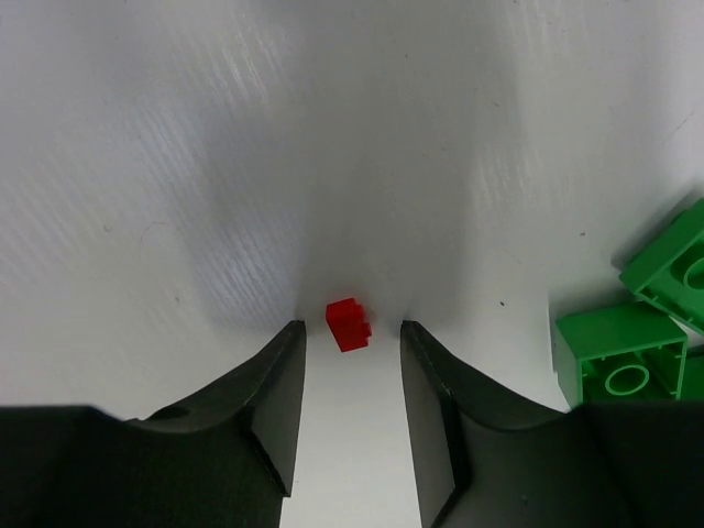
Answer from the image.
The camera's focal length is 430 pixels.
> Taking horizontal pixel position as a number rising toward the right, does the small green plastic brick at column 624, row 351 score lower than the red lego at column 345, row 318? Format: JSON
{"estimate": "no"}
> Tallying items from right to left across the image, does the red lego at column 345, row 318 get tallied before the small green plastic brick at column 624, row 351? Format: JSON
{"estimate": "no"}
